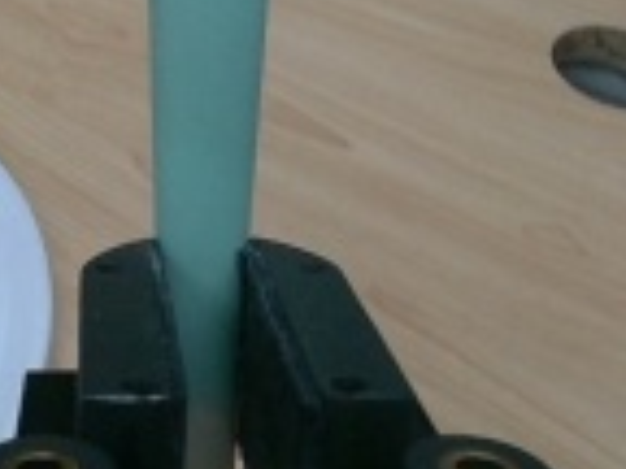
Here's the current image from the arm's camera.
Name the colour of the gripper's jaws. Black
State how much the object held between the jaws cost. I can't tell its price from the photo.
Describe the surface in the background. A light wood-grain tabletop
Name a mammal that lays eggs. The platypus is a mammal that lays eggs.
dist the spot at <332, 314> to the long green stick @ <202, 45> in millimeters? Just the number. 28
